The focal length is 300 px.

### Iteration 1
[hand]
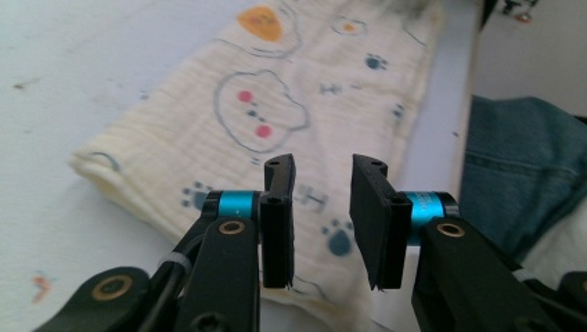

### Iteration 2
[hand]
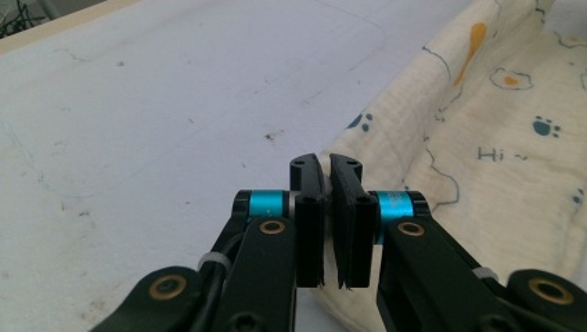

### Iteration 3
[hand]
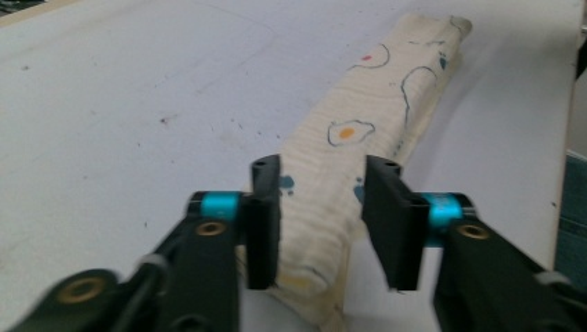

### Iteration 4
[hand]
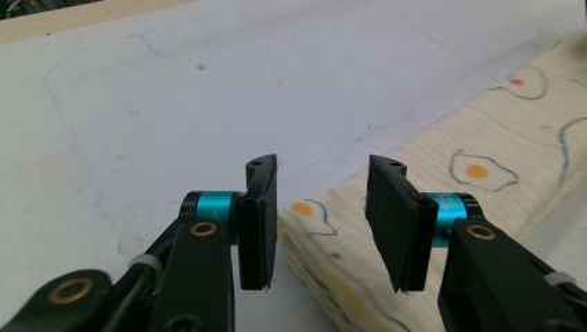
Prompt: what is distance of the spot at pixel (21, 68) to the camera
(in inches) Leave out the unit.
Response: 7.9

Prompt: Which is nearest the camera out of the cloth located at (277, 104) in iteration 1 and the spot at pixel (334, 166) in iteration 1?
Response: spot at pixel (334, 166) in iteration 1

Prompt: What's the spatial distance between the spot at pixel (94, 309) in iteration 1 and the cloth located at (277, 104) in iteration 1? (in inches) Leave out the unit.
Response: 6.2

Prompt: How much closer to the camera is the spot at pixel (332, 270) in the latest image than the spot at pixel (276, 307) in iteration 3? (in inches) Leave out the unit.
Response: 1.3

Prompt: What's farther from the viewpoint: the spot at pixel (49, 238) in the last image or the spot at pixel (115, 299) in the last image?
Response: spot at pixel (49, 238) in the last image

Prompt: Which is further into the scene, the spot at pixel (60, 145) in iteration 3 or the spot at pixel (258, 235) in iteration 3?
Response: spot at pixel (60, 145) in iteration 3

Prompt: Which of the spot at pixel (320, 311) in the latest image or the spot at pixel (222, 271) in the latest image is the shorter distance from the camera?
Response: spot at pixel (222, 271) in the latest image

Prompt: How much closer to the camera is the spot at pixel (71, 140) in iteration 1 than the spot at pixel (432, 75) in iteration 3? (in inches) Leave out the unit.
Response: 3.0

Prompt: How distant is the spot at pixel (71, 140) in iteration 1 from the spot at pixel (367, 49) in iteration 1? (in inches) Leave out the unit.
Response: 8.4

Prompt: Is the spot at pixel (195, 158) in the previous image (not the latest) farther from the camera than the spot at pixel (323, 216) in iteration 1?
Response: Yes.

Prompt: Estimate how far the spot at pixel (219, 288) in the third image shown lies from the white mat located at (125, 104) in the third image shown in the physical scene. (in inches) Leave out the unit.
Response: 9.2

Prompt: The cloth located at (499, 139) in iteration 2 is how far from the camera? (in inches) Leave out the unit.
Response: 7.5

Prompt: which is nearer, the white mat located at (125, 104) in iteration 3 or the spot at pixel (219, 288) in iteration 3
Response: spot at pixel (219, 288) in iteration 3

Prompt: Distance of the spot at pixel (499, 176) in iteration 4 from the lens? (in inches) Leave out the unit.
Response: 5.7

